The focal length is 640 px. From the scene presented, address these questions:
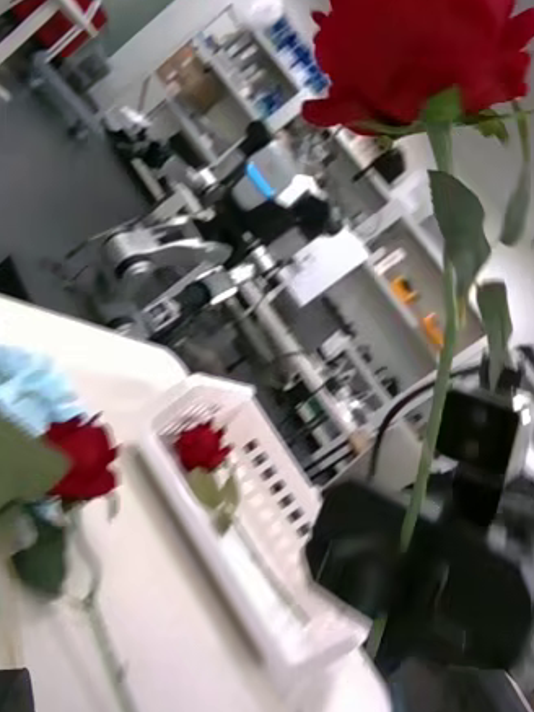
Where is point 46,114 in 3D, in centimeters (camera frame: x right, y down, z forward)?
(-180.5, -197.3, 517.2)

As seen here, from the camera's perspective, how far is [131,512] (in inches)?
27.05

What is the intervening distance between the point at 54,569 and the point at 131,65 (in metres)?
7.014

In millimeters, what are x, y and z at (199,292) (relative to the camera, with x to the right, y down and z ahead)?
(-234, -218, 2204)

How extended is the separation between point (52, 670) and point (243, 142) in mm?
2261

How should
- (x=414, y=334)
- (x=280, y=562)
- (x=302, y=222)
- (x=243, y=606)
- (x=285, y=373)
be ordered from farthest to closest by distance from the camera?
(x=414, y=334) > (x=285, y=373) > (x=302, y=222) > (x=280, y=562) > (x=243, y=606)

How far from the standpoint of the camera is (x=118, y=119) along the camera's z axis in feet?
7.033

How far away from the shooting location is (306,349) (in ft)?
10.943

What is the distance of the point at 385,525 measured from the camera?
31.8 centimetres

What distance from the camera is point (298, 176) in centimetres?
227.5

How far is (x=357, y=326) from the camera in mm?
6132

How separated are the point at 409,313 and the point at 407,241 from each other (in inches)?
26.62

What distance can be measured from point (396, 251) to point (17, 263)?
436.1 cm

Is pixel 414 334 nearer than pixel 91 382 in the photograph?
No

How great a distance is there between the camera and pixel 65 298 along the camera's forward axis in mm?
2489

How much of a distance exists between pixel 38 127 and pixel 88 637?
192.29 inches

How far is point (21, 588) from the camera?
0.469 m

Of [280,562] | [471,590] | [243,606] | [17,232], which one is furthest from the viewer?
[17,232]

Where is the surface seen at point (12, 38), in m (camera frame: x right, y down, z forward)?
(-1.773, -2.214, 4.388)

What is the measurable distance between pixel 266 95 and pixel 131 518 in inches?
248.25

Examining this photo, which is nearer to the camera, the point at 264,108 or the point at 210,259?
the point at 210,259

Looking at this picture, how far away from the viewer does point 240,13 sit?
20.999 feet
